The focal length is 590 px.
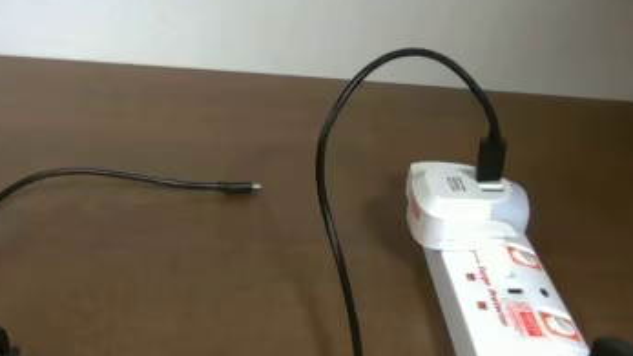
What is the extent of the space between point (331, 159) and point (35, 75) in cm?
30.6

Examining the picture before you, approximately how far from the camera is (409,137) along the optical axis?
54.3 centimetres

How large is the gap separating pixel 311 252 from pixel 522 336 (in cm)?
14.0

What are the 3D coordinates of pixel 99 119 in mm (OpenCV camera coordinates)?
(-188, -51, 505)

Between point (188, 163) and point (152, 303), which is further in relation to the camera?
point (188, 163)

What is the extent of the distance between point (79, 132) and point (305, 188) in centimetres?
19.6

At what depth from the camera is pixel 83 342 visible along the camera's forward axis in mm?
309

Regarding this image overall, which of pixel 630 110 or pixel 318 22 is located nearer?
pixel 318 22

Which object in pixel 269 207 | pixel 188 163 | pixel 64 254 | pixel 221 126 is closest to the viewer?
pixel 64 254

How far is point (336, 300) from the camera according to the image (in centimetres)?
35.6

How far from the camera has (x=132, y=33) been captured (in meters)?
0.59

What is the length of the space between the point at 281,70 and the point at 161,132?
17.7 cm

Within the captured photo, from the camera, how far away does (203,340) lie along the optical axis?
1.048 ft

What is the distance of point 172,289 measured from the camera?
348 mm

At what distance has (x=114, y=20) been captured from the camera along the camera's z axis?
58.6 centimetres

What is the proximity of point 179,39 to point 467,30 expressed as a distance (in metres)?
0.30

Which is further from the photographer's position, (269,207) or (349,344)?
(269,207)

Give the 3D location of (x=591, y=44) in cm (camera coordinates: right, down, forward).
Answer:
(29.7, -14.4, 63.7)

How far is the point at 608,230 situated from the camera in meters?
0.45

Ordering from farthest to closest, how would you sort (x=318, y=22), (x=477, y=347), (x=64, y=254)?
1. (x=318, y=22)
2. (x=64, y=254)
3. (x=477, y=347)

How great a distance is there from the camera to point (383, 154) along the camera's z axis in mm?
512

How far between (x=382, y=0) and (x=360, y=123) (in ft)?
0.45

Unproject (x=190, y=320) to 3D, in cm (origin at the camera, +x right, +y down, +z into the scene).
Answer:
(-7.0, 7.8, 33.1)
